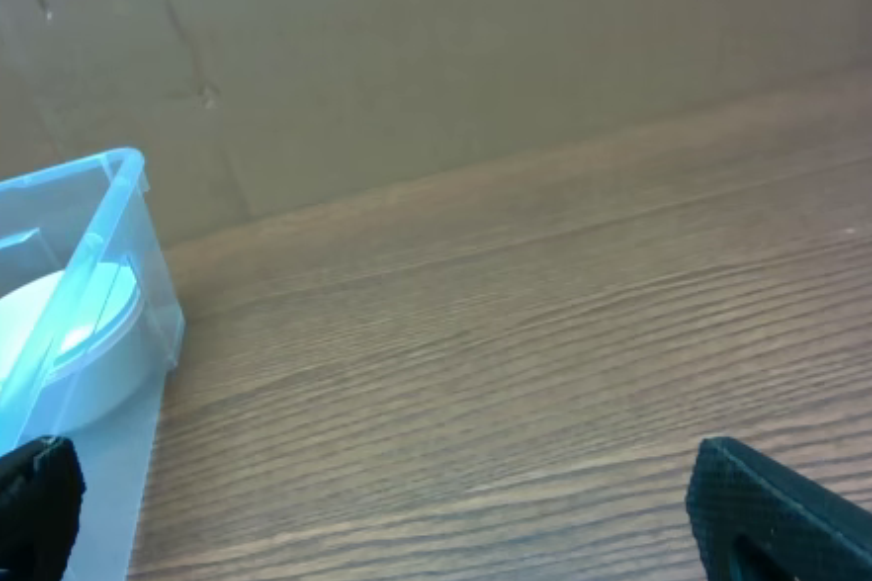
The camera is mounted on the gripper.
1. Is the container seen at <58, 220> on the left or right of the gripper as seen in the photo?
Left.
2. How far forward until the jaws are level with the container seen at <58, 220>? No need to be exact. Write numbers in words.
Three hundred forty-nine millimetres.
